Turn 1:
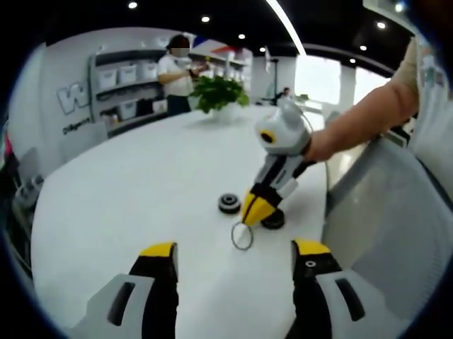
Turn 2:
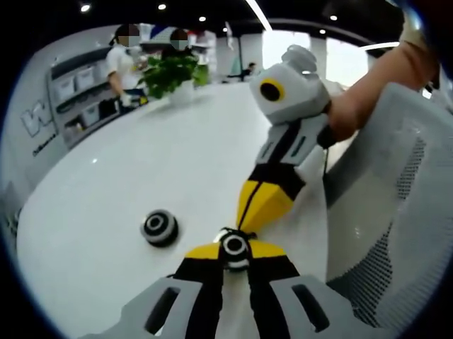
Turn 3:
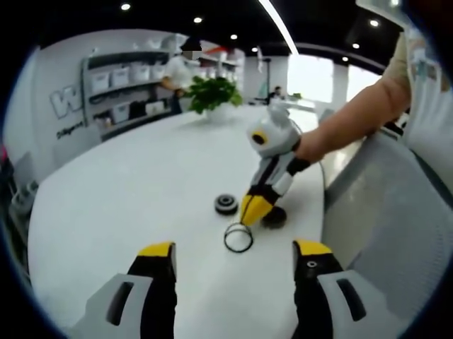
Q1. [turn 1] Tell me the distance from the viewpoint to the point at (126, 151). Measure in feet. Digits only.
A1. 1.8

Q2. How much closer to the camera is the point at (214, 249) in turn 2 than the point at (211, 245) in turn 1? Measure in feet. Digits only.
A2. 0.4

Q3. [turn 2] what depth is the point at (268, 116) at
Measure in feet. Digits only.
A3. 0.5

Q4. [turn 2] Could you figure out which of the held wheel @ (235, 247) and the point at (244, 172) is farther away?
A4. point at (244, 172)

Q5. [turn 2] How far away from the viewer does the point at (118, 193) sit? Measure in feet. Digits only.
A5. 0.7

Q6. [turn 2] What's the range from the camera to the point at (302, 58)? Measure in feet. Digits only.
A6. 0.3

